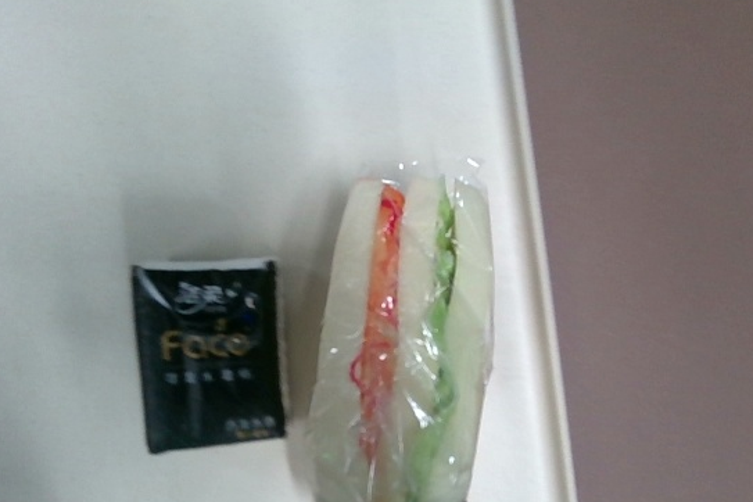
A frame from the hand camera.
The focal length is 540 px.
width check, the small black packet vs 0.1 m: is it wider No
